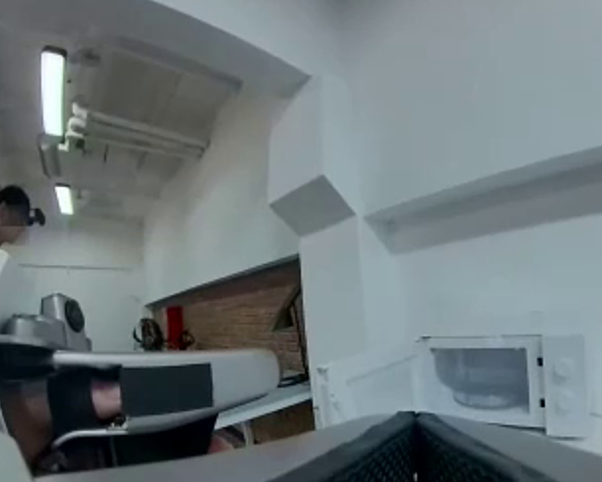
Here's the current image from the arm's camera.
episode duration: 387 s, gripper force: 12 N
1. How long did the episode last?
387 s
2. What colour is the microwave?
The microwave is white.
3. Work out how far the point at (382, 361) is from the point at (166, 150). Give it in centimeters. Roughly is fine.
321 centimetres
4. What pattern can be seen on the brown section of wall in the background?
It has a brick pattern.
5. Give an estimate of the distance between the microwave at pixel (502, 376) and the point at (290, 122). Give it in centimeters. Roughly is fine.
132 centimetres
6. is the microwave at pixel (502, 376) nearer to camera compared to the point at (431, 292)
Answer yes or no.
yes
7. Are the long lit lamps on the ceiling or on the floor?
Ceiling
